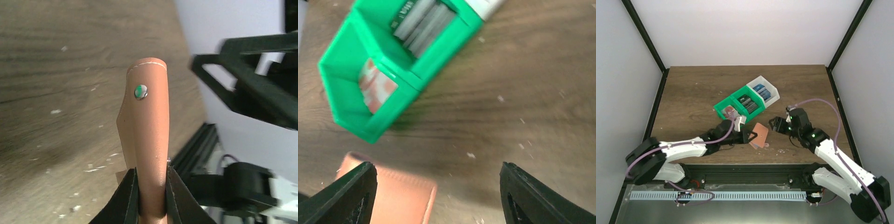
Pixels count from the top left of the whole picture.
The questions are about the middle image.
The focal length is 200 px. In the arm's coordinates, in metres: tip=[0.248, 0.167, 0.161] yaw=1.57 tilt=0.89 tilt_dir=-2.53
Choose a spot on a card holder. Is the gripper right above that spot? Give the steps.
Card holder: at (401, 199)
Spot straight below the gripper: (516, 163)
Offset right in the picture ~ -0.082 m
Offset up in the picture ~ -0.031 m
Picture right, in the arm's axes = (cos(yaw), sin(yaw)) = (cos(1.57), sin(1.57)) = (0.001, 1.000)
Picture up, in the arm's axes = (-sin(yaw), cos(yaw)) = (-1.000, 0.001)
Move = offset right * picture right + offset up * picture up = -0.082 * (0.001, 1.000) + (-0.031) * (-1.000, 0.001) = (0.031, -0.082) m
Goal = tip + move = (0.248, 0.167) + (0.031, -0.082) = (0.279, 0.085) m
Distance to move = sqrt(0.031**2 + (-0.082)**2) = 0.088 m
Lined up (within 0.02 m)? 0.088 >= 0.02, so no
